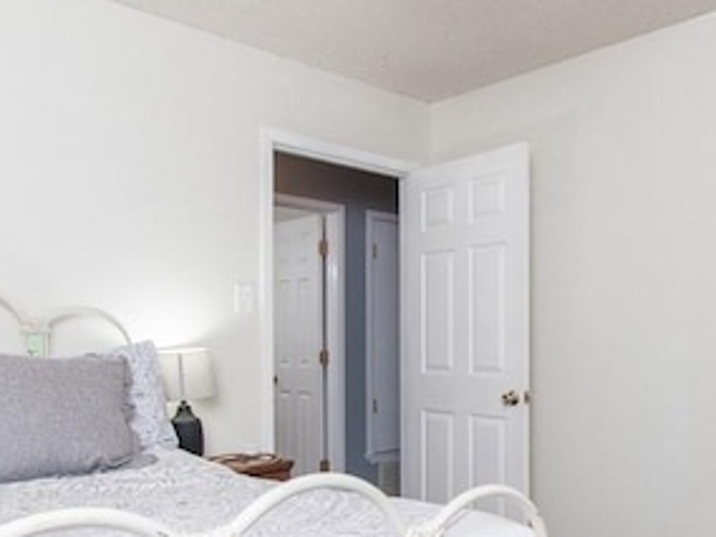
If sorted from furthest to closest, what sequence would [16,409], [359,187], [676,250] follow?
[359,187], [676,250], [16,409]

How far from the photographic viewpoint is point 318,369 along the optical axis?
5.22 meters

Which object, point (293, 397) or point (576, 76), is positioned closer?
point (576, 76)

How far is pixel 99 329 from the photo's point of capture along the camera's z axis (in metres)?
2.91

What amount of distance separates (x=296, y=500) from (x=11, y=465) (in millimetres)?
865

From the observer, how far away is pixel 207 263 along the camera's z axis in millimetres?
3210

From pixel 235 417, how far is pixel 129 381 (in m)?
0.68

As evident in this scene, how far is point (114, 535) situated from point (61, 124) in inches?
71.6

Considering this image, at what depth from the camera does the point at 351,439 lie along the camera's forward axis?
5211 mm

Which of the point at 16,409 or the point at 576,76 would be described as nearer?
the point at 16,409

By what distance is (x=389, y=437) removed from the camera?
5.35 m

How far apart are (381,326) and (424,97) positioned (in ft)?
6.36

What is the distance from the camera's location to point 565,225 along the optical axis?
128 inches

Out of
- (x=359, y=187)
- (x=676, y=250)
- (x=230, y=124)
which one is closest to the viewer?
(x=676, y=250)

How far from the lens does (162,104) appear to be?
314 centimetres

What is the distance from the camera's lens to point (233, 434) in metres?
3.20

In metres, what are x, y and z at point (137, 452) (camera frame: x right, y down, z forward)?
(-0.66, 0.58, 2.43)

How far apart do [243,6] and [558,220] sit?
1.57m

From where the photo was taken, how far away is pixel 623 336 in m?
2.95

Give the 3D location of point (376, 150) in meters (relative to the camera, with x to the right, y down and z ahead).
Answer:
(0.12, -0.59, 3.78)

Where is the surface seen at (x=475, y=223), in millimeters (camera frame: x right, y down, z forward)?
(576, -214, 3471)

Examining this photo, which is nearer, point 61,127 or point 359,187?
point 61,127

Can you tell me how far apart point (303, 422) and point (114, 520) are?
4.36 metres
